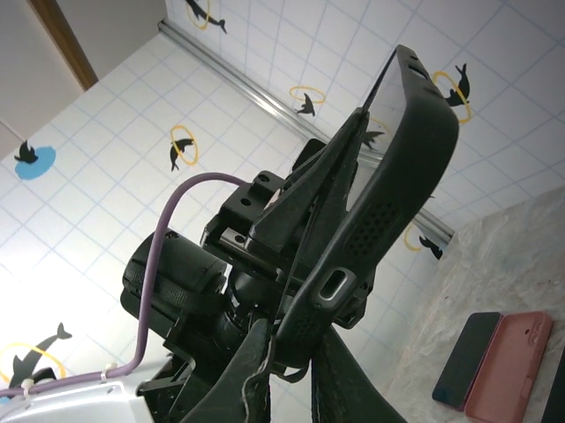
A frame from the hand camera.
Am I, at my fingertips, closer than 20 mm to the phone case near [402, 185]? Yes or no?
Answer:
No.
